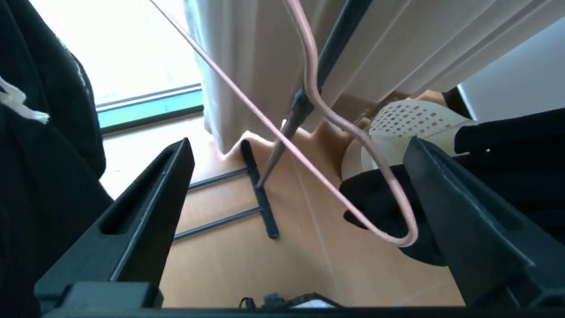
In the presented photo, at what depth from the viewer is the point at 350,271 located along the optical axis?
43.66 inches

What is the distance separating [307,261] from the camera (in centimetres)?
109.7

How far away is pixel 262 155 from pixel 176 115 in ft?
1.261

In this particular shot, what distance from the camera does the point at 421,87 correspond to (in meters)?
1.005

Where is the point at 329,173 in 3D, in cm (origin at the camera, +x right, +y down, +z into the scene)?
(21.4, 6.5, 122.1)

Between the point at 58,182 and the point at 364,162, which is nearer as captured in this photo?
the point at 58,182

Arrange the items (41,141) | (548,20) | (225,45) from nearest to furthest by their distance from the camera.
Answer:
(41,141) < (225,45) < (548,20)

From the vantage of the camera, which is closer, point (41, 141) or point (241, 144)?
point (41, 141)

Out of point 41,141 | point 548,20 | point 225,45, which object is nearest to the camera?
point 41,141

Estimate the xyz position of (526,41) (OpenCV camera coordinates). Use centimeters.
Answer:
(87.5, -41.2, 101.4)

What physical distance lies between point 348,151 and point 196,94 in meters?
0.659

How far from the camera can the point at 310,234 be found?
3.701 ft

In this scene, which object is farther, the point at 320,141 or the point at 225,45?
the point at 320,141

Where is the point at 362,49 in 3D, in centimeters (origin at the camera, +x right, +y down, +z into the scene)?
(19.4, -25.1, 67.1)

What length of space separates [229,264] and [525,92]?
4.147 feet

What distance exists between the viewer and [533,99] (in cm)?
104.2

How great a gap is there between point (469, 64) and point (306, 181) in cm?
75.3

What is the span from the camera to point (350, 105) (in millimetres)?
1074

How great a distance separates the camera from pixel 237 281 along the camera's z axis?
103.9 cm

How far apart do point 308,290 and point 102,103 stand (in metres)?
1.027

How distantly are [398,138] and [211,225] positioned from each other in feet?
2.704

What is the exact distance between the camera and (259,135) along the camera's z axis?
3.655 feet

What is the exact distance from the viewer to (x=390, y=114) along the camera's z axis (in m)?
1.009
